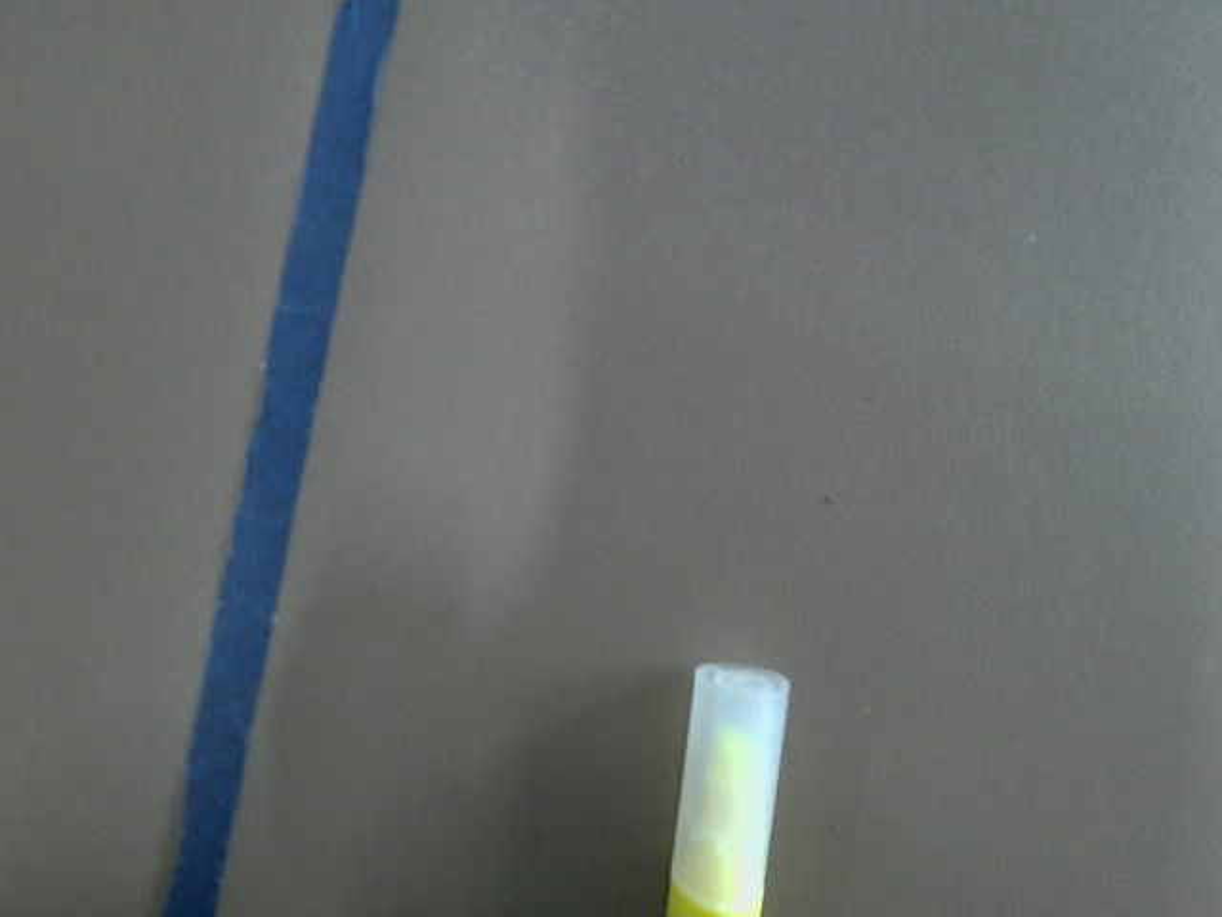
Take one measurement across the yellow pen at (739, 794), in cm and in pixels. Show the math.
Real size ~ 1.5 cm
Edges: (683, 788), (774, 799)
Size in the image = sqrt((774 - 683)**2 + (799 - 788)**2) = 92 px
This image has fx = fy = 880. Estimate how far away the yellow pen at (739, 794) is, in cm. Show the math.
Depth = focal length * real size / size in the image = 880 * 1.5 / 92 = 14.3 cm
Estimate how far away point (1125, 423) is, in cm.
15.2
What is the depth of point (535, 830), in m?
0.154
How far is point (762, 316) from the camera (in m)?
0.150
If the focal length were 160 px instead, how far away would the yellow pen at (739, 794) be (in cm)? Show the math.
Depth = focal length * real size / size in the image = 160 * 1.5 / 92 = 2.6 cm
